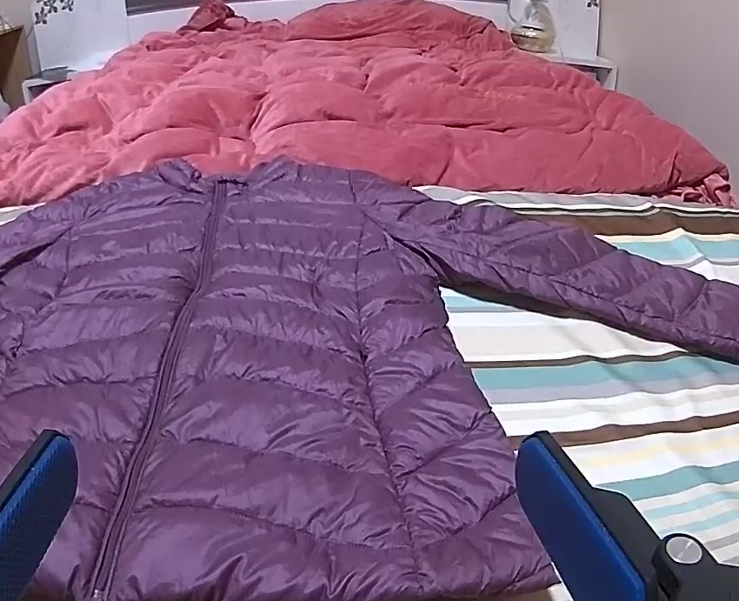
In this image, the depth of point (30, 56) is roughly 2.167m.
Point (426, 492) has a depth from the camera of 0.261m.
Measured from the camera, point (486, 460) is 0.278m away.
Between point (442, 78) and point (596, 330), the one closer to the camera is point (596, 330).
